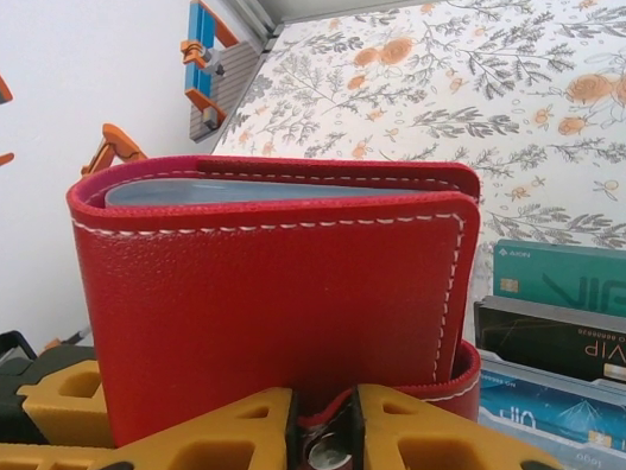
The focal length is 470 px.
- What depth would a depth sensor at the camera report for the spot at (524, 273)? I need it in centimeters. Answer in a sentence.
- In camera coordinates, the spot at (524, 273) has a depth of 28.2 centimeters.
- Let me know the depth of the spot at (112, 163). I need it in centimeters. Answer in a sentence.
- The spot at (112, 163) lies at roughly 63.9 centimeters from the camera.
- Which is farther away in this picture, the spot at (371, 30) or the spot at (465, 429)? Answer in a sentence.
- Between the spot at (371, 30) and the spot at (465, 429), the more distant from the lens is the spot at (371, 30).
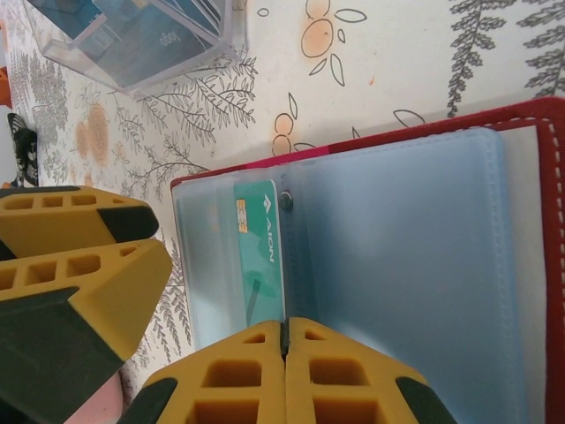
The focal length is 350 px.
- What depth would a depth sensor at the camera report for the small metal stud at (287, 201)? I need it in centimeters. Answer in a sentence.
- In camera coordinates, the small metal stud at (287, 201) has a depth of 11.0 centimeters.
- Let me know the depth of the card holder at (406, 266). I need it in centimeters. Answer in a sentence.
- The card holder at (406, 266) lies at roughly 8.8 centimeters from the camera.
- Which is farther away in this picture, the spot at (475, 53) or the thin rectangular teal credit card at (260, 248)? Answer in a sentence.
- Between the spot at (475, 53) and the thin rectangular teal credit card at (260, 248), the more distant from the lens is the thin rectangular teal credit card at (260, 248).
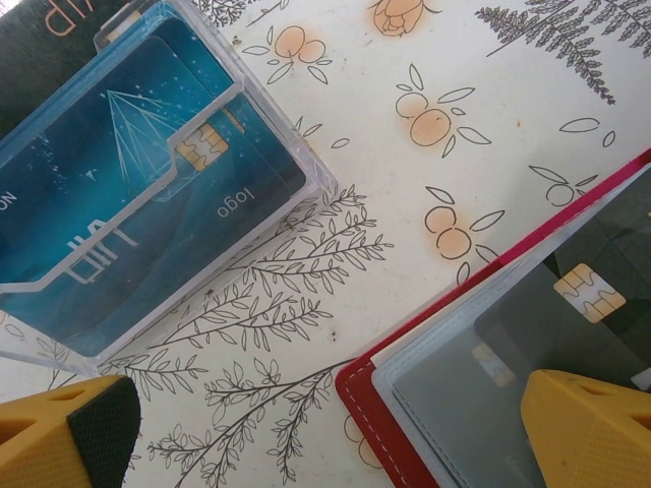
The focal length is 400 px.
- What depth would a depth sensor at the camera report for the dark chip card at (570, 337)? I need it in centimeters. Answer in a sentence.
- In camera coordinates, the dark chip card at (570, 337) has a depth of 8.8 centimeters.
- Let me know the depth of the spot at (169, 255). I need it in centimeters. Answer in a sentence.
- The spot at (169, 255) lies at roughly 11.9 centimeters from the camera.
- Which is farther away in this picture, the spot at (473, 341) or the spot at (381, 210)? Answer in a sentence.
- Between the spot at (473, 341) and the spot at (381, 210), the more distant from the lens is the spot at (381, 210).
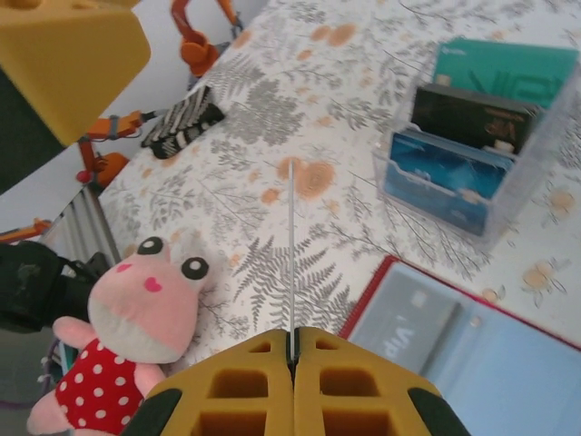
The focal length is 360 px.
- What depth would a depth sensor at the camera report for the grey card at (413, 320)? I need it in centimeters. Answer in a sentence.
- In camera coordinates, the grey card at (413, 320) has a depth of 25.4 centimeters.
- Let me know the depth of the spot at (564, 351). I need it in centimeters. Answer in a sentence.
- The spot at (564, 351) lies at roughly 20.9 centimeters from the camera.
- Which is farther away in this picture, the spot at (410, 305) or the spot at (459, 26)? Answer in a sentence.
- Between the spot at (410, 305) and the spot at (459, 26), the more distant from the lens is the spot at (459, 26).
